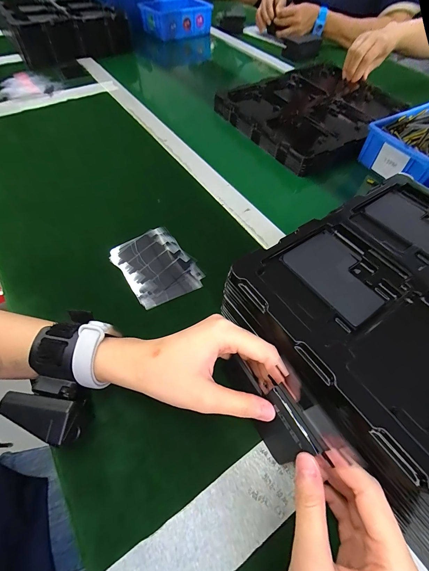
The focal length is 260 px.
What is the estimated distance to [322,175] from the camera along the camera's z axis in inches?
20.48

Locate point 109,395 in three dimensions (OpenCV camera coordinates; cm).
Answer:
(-9.5, 10.0, 23.6)

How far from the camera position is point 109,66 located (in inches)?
25.88

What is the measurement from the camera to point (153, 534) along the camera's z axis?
7.77 inches

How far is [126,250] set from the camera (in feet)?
1.126

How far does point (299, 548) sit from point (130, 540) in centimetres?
12.7

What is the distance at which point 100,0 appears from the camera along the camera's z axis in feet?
2.306

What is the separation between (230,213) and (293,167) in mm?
169

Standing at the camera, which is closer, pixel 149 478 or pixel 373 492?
pixel 373 492

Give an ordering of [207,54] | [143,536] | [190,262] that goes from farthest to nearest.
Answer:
1. [207,54]
2. [190,262]
3. [143,536]

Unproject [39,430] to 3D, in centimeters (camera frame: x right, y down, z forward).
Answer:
(-13.3, 11.0, 19.8)

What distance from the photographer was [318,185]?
1.756 ft

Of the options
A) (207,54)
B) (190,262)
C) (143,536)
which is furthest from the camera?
(207,54)

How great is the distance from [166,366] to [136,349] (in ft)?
0.110

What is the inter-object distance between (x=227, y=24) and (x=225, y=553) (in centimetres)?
142.7

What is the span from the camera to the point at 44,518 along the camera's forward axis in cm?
30.2

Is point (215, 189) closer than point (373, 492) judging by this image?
No

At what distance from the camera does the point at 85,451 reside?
8.87 inches

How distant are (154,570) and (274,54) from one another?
1.198 m

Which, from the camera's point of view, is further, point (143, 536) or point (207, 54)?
point (207, 54)

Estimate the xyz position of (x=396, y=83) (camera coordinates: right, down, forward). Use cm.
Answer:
(45.1, -50.0, 64.8)

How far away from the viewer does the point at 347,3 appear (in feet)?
3.123

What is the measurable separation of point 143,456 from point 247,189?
0.532 metres
